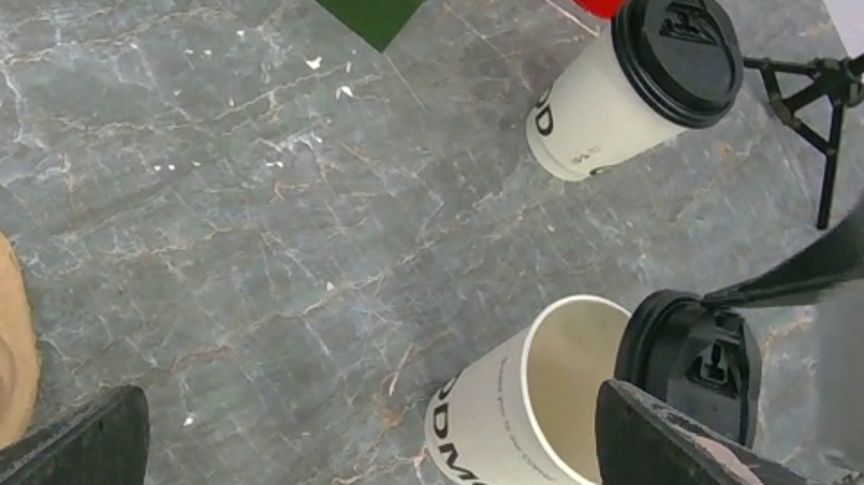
Relative to the fingertips, the closer of the black lid at (670, 26) and the white paper cup at (511, 412) is the white paper cup.
